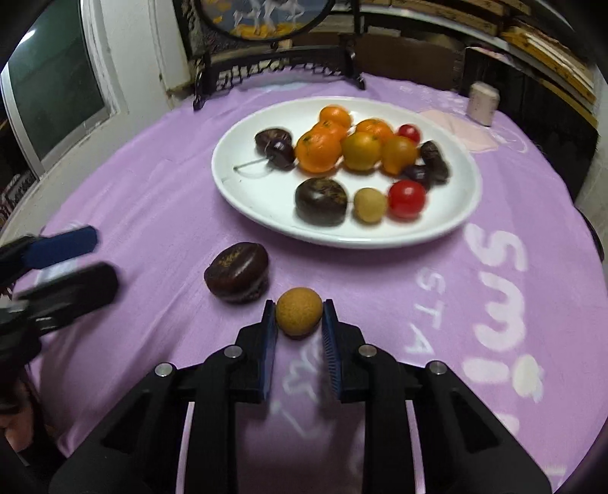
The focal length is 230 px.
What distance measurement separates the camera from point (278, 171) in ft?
0.703

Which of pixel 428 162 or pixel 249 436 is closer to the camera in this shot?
pixel 249 436

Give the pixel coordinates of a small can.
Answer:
[483, 102]

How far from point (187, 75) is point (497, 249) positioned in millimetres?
1722

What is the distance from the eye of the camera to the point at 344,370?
0.072 meters

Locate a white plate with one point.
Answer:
(236, 189)

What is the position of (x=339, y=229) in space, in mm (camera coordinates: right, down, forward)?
(27, -13, 165)

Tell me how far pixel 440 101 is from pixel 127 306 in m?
0.643

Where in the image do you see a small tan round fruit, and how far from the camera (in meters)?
(298, 311), 0.110 meters

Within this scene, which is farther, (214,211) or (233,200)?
(214,211)

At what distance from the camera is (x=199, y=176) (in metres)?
0.229

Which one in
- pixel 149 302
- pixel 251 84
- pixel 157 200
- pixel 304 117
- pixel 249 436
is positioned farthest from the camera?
pixel 251 84

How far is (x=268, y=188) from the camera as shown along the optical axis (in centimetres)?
20.0

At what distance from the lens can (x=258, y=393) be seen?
65mm

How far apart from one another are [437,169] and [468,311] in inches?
4.97

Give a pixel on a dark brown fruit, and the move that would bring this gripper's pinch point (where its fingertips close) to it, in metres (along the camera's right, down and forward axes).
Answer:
(238, 277), offset (-0.035, -0.021, -0.006)

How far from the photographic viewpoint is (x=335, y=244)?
0.127 meters

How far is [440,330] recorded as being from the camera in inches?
4.76

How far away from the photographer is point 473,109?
12.48 inches

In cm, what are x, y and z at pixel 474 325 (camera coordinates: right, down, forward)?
(11.6, 5.1, 11.8)

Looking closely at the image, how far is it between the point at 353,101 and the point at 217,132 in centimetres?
20.1
